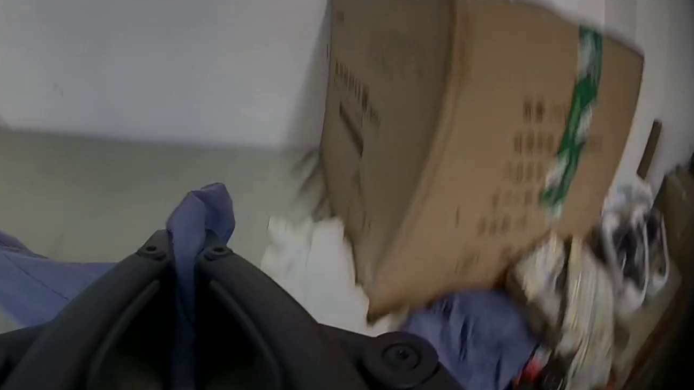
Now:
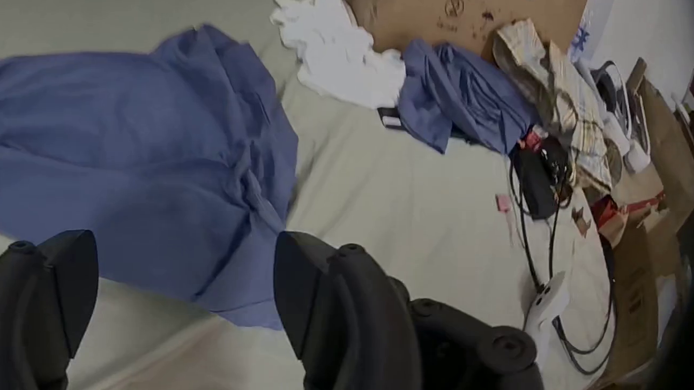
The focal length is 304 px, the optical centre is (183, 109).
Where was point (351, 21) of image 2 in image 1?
[349, 274]
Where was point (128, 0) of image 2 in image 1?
[111, 222]
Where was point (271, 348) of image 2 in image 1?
out of view
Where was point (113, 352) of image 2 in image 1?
out of view
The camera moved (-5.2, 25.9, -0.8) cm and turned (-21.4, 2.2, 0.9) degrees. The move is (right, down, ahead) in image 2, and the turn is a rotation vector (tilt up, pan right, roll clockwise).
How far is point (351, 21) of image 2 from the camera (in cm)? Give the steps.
Match in image 1: (349, 274)
Lens distortion: too large to triangulate
Depth by eye ≈ 48.6 cm
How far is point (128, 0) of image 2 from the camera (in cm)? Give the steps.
Match in image 1: (111, 222)
Lens distortion: too large to triangulate
Depth by eye ≈ 67.9 cm
